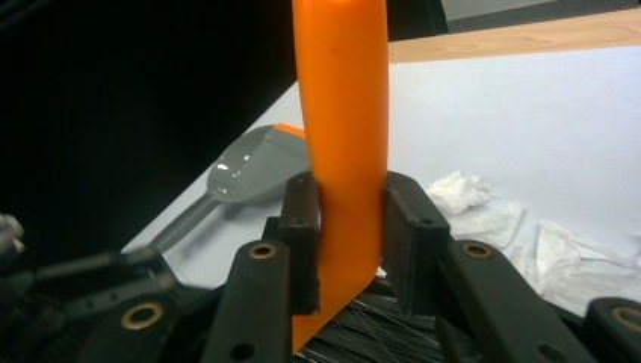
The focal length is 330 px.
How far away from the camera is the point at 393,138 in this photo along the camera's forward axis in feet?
1.162

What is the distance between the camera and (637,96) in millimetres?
244

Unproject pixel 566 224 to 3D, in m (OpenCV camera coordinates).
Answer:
(0.156, 0.028, 0.207)

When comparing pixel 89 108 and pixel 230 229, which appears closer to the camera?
pixel 230 229

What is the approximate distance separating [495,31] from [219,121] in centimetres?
66.4

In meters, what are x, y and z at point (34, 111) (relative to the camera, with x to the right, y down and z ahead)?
(-0.561, -0.137, 0.639)

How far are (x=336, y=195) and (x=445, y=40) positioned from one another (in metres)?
0.457

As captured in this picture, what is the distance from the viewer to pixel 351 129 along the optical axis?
8.9 centimetres

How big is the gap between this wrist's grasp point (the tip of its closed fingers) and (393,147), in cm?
24.5

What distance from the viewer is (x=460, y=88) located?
13.95 inches

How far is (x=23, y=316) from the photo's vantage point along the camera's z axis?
0.135m

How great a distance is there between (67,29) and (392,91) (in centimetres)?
66.9

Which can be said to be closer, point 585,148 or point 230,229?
point 585,148

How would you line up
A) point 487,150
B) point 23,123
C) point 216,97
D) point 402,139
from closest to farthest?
1. point 487,150
2. point 402,139
3. point 23,123
4. point 216,97

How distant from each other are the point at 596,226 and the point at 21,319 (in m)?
0.298

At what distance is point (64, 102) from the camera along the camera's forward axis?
663mm

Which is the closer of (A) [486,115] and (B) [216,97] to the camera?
(A) [486,115]

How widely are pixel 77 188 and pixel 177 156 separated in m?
0.217

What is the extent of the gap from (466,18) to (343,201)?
2.013 m

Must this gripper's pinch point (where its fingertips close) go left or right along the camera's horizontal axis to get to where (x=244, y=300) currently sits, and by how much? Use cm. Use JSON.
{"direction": "left", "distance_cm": 2.2}

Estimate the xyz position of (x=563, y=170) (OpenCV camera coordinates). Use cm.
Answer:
(17.4, -0.8, 23.3)

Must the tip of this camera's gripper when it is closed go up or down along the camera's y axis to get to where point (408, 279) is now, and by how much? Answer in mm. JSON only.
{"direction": "down", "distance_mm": 17}

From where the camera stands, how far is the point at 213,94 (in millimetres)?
844

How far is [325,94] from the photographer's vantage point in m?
0.087

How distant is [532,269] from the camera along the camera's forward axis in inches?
7.70

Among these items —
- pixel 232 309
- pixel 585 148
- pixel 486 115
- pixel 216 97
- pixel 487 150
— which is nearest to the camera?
pixel 232 309

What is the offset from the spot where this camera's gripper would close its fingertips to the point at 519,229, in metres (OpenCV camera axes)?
(0.125, 0.026, 0.106)
